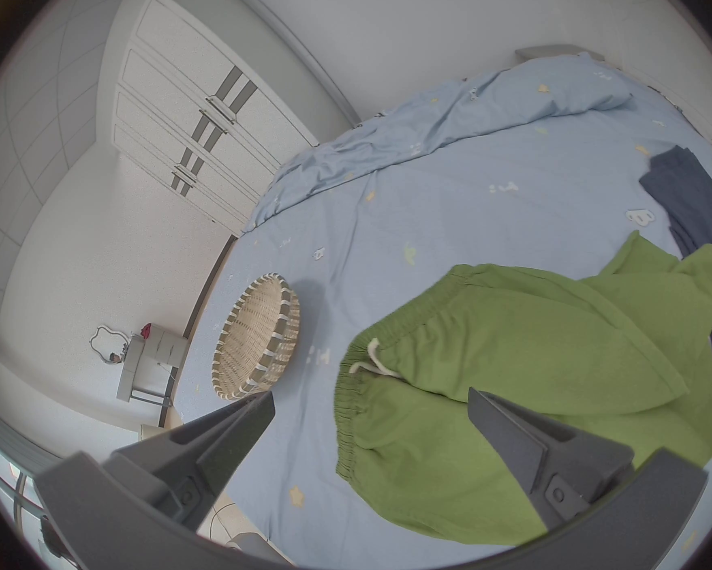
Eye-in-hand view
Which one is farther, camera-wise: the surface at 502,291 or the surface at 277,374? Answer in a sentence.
Seen from the camera, of the surface at 502,291 and the surface at 277,374 the further one is the surface at 277,374.
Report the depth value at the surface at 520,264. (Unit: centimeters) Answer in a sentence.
From where the picture was taken, the surface at 520,264 is about 22.5 centimeters away.
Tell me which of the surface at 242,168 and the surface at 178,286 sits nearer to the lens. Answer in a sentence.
In the depth comparison of the surface at 242,168 and the surface at 178,286, the closer one is the surface at 242,168.
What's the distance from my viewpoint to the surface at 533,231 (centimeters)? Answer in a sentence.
Looking through the camera, the surface at 533,231 is about 23.0 centimeters away.
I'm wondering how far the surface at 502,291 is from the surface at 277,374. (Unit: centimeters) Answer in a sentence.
The distance from the surface at 277,374 to the surface at 502,291 is 34.8 centimeters.
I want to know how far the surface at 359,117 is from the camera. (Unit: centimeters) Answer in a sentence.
Relative to the camera, the surface at 359,117 sits at a depth of 130.2 centimeters.
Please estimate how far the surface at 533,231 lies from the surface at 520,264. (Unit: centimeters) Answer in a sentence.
The direct distance between the surface at 533,231 and the surface at 520,264 works out to 5.8 centimeters.
